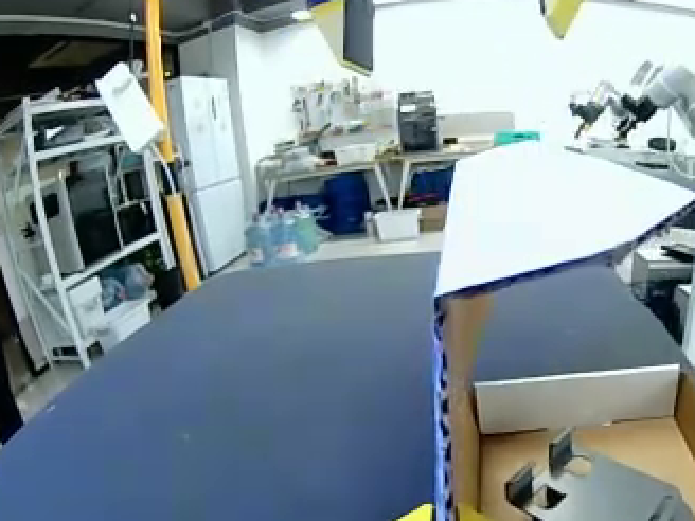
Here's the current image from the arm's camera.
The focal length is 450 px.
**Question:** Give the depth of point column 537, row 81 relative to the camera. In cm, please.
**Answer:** Looking through the camera, point column 537, row 81 is about 419.4 cm away.

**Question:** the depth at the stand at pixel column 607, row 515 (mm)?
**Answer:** The distance from the camera to the stand at pixel column 607, row 515 is 153 mm.

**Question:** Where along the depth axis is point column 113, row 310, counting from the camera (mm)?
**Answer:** The distance from the camera to point column 113, row 310 is 2927 mm.

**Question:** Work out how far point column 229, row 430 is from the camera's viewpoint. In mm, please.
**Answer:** In this image, the depth of point column 229, row 430 is roughly 326 mm.

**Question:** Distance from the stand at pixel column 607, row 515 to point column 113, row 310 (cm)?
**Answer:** The 3D distance between point column 113, row 310 and the stand at pixel column 607, row 515 comes to 332.7 cm.

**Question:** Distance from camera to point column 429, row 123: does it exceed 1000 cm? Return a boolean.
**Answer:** False

